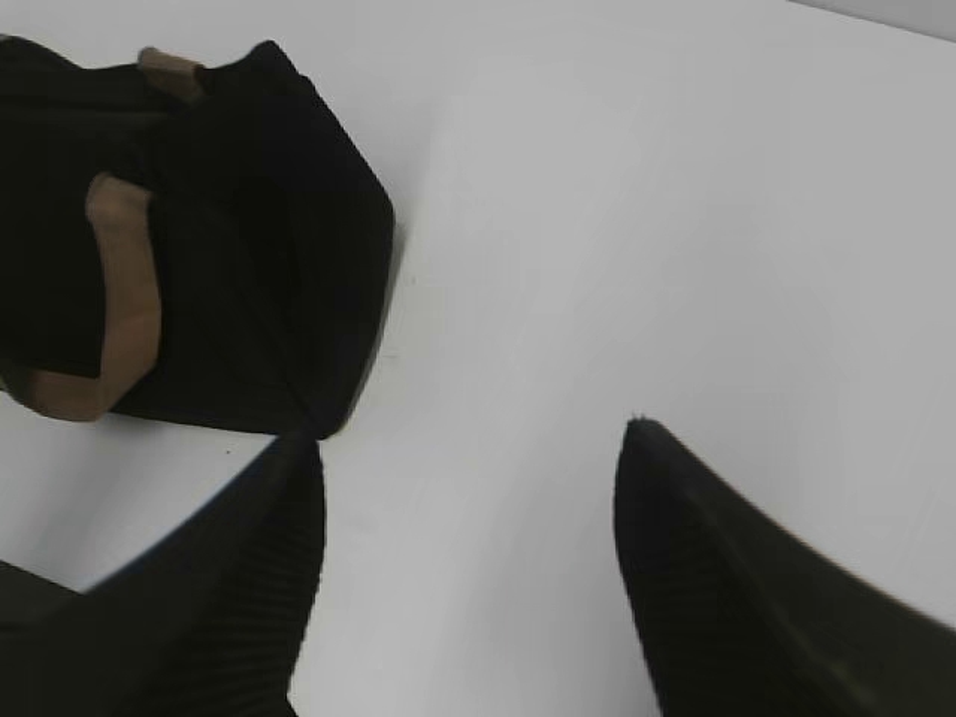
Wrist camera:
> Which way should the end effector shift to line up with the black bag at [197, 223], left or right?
Left.
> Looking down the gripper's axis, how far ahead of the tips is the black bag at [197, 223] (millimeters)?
Roughly 210 millimeters.
